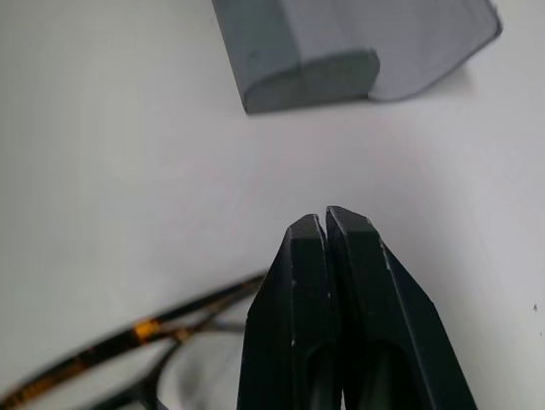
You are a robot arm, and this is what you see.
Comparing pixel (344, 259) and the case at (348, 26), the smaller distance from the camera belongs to pixel (344, 259).
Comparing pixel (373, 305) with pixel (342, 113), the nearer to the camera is pixel (373, 305).
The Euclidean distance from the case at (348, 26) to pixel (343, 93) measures 4.3 cm.
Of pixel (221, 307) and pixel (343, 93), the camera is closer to pixel (221, 307).
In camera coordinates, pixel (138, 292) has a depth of 12.7 cm.
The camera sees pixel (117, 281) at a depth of 12.7 cm.
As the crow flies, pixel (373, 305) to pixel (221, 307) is 7.9 cm.
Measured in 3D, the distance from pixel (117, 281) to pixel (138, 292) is 0.8 cm.
